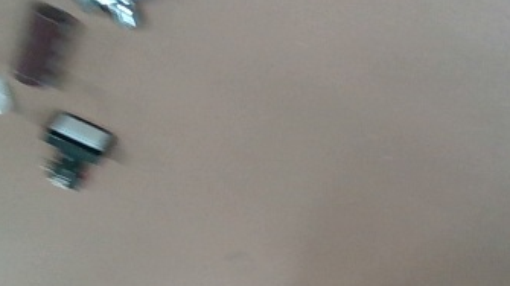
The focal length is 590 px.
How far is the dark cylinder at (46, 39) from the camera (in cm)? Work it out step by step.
Physical size ≈ 6.4 cm
Edges: (32, 85), (56, 8)
Apparent size = √((56 - 32)² + (85 - 8)²) = 81 px
Depth = focal length · physical size / apparent size = 590 · 6.4 / 81 = 46.6 cm
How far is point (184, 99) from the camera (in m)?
0.501
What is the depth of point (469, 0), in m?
0.471
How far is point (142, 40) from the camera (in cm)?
47.9
